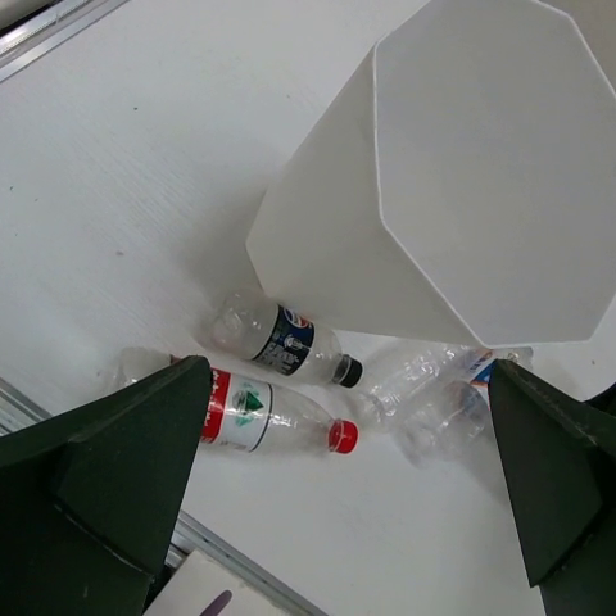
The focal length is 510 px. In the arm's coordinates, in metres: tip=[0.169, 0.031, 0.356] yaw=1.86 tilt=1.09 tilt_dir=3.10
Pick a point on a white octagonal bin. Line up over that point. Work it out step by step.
White octagonal bin: at (456, 204)
Going straight down, the gripper lands at: (154, 366)
Error right in the picture ≈ 0.209 m
Error up in the picture ≈ 0.137 m
Picture right, in the arm's axes = (cos(yaw), sin(yaw)) = (cos(1.86), sin(1.86)) = (-0.285, 0.958)
Picture up, in the arm's axes = (-sin(yaw), cos(yaw)) = (-0.958, -0.285)
Move = error right × picture right + error up × picture up = 0.209 × (-0.285, 0.958) + 0.137 × (-0.958, -0.285) = (-0.191, 0.161) m
Target = tip + move = (0.169, 0.031) + (-0.191, 0.161) = (-0.022, 0.192) m
Length of the move = √((-0.191)² + 0.161²) = 0.250 m
Lined up before moving (within 0.02 m)? 0.250 ≥ 0.02, so no
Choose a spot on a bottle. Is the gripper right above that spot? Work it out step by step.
Bottle: at (253, 327)
Going straight down, the gripper lands at: (154, 366)
Error right in the picture ≈ 0.071 m
Error up in the picture ≈ 0.034 m
Picture right, in the arm's axes = (cos(yaw), sin(yaw)) = (cos(1.86), sin(1.86)) = (-0.285, 0.958)
Picture up, in the arm's axes = (-sin(yaw), cos(yaw)) = (-0.958, -0.285)
Move = error right × picture right + error up × picture up = 0.071 × (-0.285, 0.958) + 0.034 × (-0.958, -0.285) = (-0.053, 0.058) m
Target = tip + move = (0.169, 0.031) + (-0.053, 0.058) = (0.116, 0.089) m
Length of the move = √((-0.053)² + 0.058²) = 0.079 m
Lined up (within 0.02 m)? 0.079 ≥ 0.02, so no
